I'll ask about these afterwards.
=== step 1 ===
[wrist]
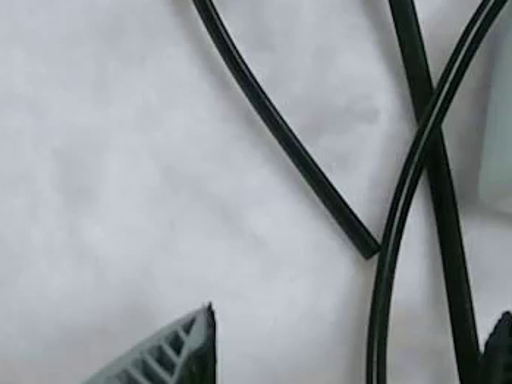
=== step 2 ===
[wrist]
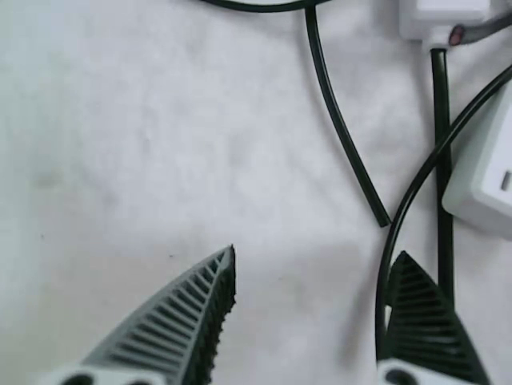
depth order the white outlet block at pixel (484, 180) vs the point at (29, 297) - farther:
The point at (29, 297)
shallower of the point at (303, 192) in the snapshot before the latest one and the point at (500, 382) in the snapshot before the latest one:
The point at (500, 382) in the snapshot before the latest one
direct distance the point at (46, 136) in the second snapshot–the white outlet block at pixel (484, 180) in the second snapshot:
0.154 m
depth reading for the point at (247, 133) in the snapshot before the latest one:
0.133 m
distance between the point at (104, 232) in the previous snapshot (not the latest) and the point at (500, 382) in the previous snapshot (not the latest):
0.078 m
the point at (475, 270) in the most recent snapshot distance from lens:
0.122 m
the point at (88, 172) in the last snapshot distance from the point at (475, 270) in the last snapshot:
0.142 m
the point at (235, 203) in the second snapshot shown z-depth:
0.132 m
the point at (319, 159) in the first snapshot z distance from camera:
0.131 m
